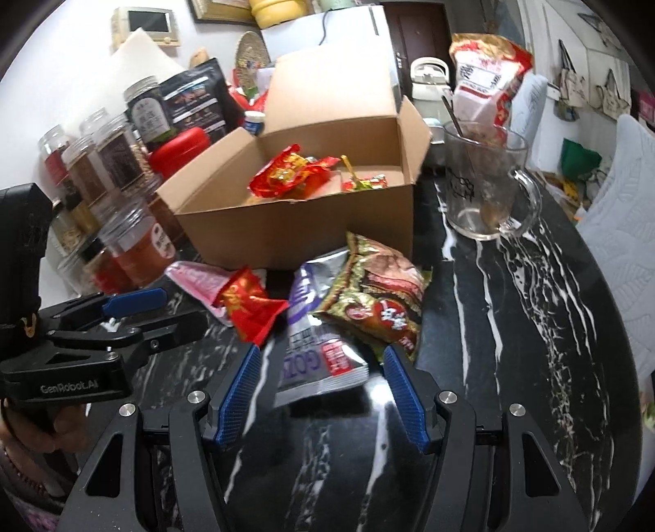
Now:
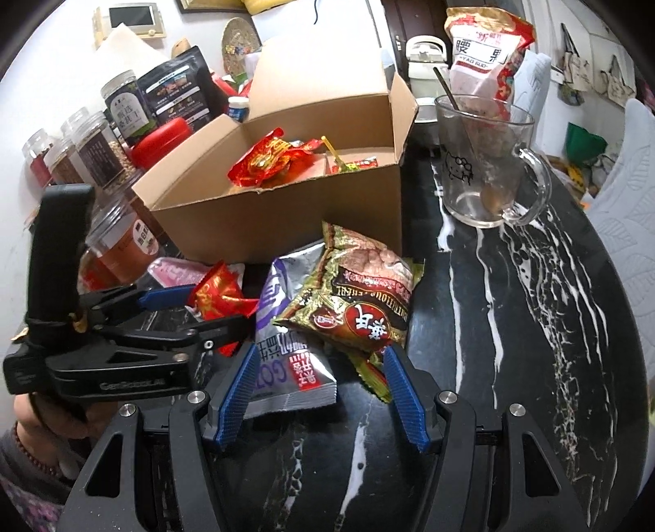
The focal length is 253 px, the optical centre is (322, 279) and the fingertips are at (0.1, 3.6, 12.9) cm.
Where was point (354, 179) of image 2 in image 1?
[374, 196]
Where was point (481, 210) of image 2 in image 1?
[480, 224]
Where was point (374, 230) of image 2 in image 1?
[390, 240]
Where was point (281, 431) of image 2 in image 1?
[310, 418]
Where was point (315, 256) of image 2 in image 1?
[339, 262]
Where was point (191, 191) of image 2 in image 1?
[213, 199]
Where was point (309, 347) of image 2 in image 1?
[341, 337]
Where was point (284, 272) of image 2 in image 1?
[312, 274]
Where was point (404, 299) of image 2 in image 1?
[418, 298]
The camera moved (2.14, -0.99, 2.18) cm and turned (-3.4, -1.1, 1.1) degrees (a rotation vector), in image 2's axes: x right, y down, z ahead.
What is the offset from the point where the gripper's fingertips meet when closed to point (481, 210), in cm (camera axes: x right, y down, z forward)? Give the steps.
Same point in image 1: (480, 224)
Lens distortion: too large to triangulate
Depth by eye ≈ 18.3 cm
Right of the camera ≈ 13.9 cm
Down from the camera ≈ -6.0 cm
From the fingertips = (right, down, depth) − fingertips = (13.9, -6.0, 18.3) − (0.1, 3.6, 12.9) = (13.8, -9.6, 5.4) cm
If I closed now, would that point be between the fingertips? no
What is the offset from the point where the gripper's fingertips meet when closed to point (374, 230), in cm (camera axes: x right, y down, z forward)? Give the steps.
Same point in image 1: (390, 240)
Lens distortion: too large to triangulate
Depth by eye ≈ 17.6 cm
Right of the camera = (x − centre x) × depth / focal length = (374 − 322) × 17.6 / 253 = 3.6 cm
Down from the camera = (y − centre y) × depth / focal length = (230 − 279) × 17.6 / 253 = -3.4 cm
From the fingertips = (right, down, depth) − fingertips = (3.6, -3.4, 17.6) − (0.1, 3.6, 12.9) = (3.5, -7.0, 4.7) cm
If I closed now, would that point be between the fingertips? no
